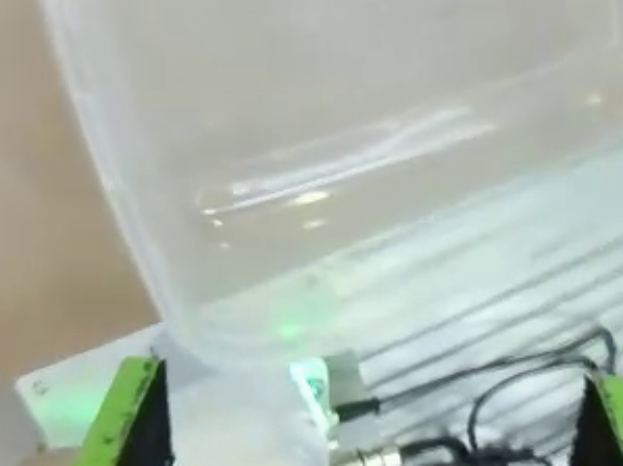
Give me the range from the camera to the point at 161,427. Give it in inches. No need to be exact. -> Approx. 5 inches
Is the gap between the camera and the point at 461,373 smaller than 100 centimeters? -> Yep
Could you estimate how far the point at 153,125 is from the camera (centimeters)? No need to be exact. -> Approx. 34 centimeters
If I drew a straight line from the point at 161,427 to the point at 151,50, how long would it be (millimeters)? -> Approx. 228 millimeters
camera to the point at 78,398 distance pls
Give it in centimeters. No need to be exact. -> Approx. 51 centimeters
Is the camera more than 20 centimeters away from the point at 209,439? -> Yep
